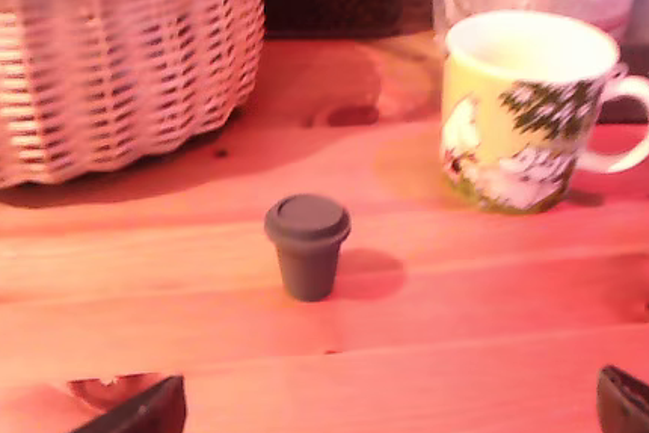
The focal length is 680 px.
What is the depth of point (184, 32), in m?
0.340
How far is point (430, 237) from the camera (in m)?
0.338
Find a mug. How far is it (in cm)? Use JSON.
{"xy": [525, 110], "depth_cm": 31.3}
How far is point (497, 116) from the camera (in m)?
0.320
